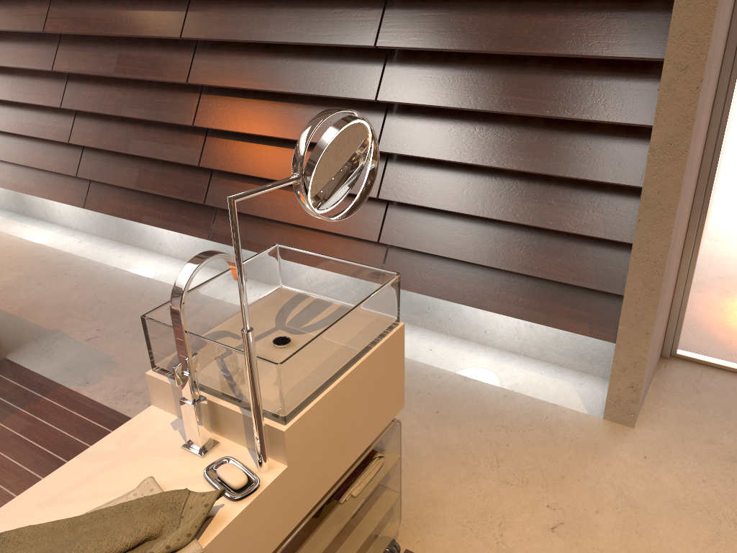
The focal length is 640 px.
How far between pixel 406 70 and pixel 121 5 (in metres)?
1.52

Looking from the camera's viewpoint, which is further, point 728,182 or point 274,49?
point 274,49

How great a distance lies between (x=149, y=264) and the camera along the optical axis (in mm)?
3577

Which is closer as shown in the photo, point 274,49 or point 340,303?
point 340,303

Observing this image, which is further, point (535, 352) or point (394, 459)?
point (535, 352)

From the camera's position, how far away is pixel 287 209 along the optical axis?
9.33 ft

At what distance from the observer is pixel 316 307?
4.79 ft

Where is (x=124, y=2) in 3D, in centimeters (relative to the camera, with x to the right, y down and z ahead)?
(-113, -127, 295)

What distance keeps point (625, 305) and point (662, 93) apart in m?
0.64

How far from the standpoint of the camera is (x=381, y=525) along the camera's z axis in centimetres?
168

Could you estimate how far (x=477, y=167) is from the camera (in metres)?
2.34

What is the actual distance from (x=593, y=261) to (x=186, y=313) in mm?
1462

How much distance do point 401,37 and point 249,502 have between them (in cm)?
172

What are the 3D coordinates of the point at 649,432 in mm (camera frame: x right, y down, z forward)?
(926, 514, 2103)

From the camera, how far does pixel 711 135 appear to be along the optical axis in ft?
6.95

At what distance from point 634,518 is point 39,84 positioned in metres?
3.53

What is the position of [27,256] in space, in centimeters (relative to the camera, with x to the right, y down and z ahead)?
(-189, -11, 354)

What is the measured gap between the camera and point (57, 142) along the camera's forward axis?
3674mm

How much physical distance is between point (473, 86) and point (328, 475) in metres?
1.46

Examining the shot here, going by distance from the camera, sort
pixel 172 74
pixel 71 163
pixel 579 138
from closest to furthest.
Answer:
pixel 579 138
pixel 172 74
pixel 71 163

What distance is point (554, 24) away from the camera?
77.9 inches

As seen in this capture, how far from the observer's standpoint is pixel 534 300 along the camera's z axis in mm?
2374

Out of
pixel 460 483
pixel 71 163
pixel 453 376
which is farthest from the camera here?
pixel 71 163
